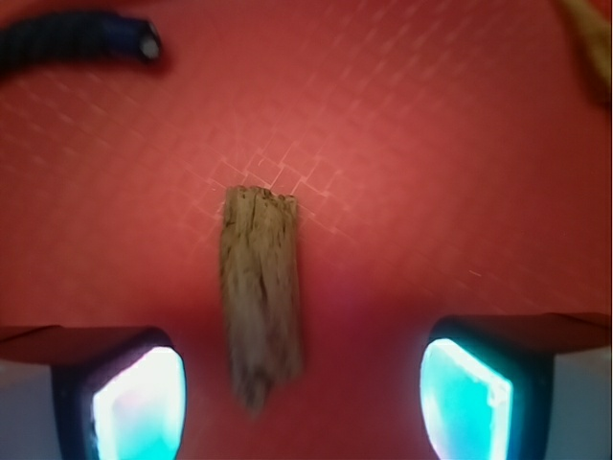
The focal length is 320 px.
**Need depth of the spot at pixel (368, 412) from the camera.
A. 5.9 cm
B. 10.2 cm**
B

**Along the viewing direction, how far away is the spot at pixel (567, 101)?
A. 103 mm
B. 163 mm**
A

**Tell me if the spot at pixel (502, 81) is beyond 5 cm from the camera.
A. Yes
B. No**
A

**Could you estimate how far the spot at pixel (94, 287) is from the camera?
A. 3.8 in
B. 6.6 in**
A

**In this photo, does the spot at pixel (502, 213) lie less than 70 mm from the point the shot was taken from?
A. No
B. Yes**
A

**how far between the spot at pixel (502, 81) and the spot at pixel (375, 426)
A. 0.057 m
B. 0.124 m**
B

